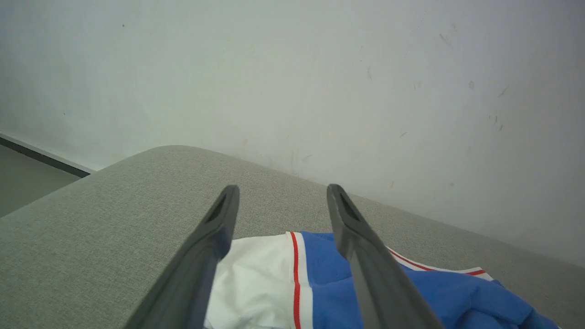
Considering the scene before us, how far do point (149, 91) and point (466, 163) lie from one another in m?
0.824

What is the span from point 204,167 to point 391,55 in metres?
0.429

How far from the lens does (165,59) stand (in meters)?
0.576

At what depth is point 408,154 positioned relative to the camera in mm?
515

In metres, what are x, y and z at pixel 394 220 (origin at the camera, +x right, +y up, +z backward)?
(0.176, -0.106, -0.385)

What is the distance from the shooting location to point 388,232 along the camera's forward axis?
1.134ft

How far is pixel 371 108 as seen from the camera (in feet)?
1.631

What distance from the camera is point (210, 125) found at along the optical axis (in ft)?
2.025

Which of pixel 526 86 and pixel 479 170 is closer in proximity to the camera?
pixel 526 86

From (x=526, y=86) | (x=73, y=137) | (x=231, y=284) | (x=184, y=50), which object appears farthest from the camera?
(x=73, y=137)

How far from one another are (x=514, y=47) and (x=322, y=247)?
501 millimetres

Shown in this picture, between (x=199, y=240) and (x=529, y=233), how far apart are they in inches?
29.90

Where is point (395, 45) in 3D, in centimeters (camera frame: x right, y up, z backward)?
(20.5, 22.4, -44.0)

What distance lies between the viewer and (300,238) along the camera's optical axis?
0.898ft

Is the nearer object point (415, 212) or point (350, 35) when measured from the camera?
point (350, 35)

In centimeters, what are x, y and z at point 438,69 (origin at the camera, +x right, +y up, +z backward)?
(28.9, 17.7, -43.7)

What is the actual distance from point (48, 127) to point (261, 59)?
907 millimetres

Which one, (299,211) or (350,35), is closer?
(299,211)

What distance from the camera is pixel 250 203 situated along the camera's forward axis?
0.345 metres

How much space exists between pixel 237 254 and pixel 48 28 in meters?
0.932

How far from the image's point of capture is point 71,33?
0.620 m

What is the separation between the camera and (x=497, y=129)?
1.472 ft

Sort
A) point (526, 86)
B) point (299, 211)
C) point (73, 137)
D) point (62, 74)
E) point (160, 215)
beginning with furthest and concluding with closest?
point (73, 137) → point (62, 74) → point (526, 86) → point (299, 211) → point (160, 215)
